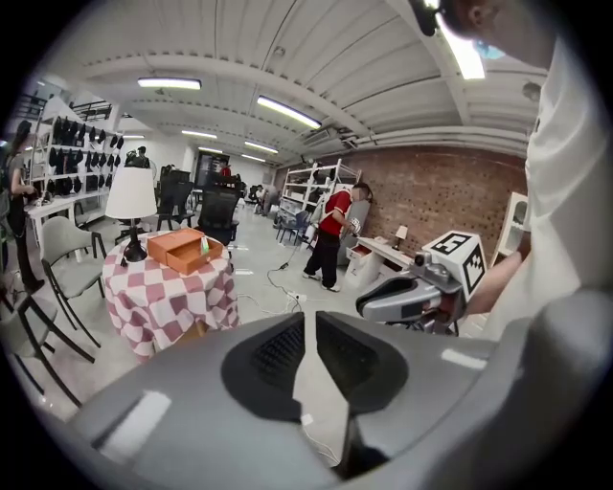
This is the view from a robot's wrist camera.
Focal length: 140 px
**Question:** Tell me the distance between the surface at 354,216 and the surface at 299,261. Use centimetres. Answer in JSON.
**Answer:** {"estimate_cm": 131}

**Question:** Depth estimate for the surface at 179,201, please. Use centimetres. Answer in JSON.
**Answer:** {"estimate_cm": 172}

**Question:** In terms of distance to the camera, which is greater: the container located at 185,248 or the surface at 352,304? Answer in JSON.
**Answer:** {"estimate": "surface at 352,304"}

